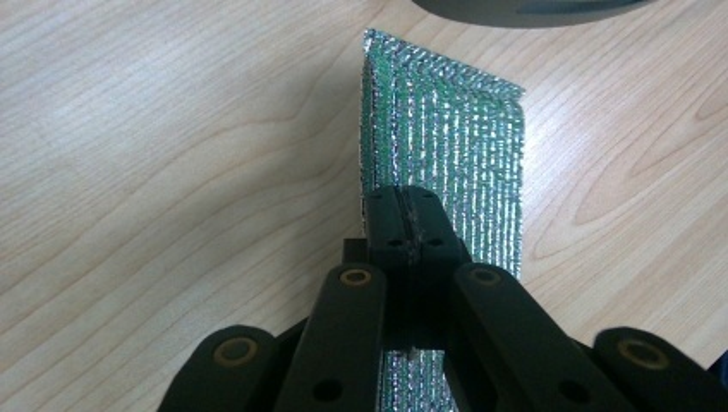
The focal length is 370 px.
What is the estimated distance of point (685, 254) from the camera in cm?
20.0

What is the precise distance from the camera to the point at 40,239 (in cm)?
13.4

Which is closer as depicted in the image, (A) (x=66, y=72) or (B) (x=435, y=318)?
(B) (x=435, y=318)

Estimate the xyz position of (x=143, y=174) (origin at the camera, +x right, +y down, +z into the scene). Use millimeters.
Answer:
(-83, -12, 139)

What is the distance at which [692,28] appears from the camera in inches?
7.38

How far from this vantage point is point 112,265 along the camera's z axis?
139 mm

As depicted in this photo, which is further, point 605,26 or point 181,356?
point 605,26

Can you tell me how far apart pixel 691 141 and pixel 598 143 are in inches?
2.28

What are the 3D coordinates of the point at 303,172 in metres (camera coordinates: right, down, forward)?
(-0.025, -0.014, 0.152)

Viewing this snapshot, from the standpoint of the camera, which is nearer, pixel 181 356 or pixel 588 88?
pixel 181 356

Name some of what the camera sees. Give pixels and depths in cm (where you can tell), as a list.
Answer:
- silver-green foil pouch [447,145]: 13.8 cm
- dark grey slotted corner shelf [534,9]

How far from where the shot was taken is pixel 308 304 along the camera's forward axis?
0.515 feet

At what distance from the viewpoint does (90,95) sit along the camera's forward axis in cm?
13.3

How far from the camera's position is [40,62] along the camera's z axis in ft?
0.424

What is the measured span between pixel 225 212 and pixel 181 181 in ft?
0.066

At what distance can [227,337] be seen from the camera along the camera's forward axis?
0.061m

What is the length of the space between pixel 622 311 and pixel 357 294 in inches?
7.43

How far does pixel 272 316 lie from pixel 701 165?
9.11 inches
